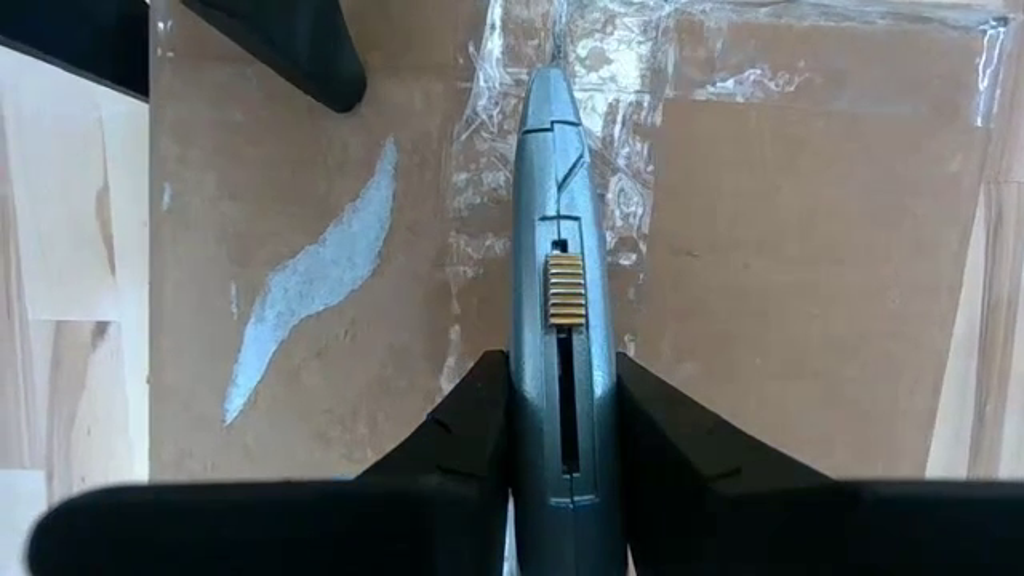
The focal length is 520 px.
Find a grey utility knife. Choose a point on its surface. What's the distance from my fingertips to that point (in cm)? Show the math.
Where the fingertips would meet: pixel (558, 378), depth ≈ 10.9 cm
Grey utility knife: pixel (559, 304), depth ≈ 8.3 cm
Forward = object depth - fingertip depth = 8.3 - 10.9 = -2.6 cm
Right of the fingertips ≈ -0.2 cm
Down from the fingertips ≈ -1.6 cm
Total distance = √(forward² + right² + down²) = √((-2.6)² + (-0.2)² + (-1.6)²) = 3.1 cm
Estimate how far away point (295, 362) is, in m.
0.142
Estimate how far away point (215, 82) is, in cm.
13.4
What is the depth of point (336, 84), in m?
0.115
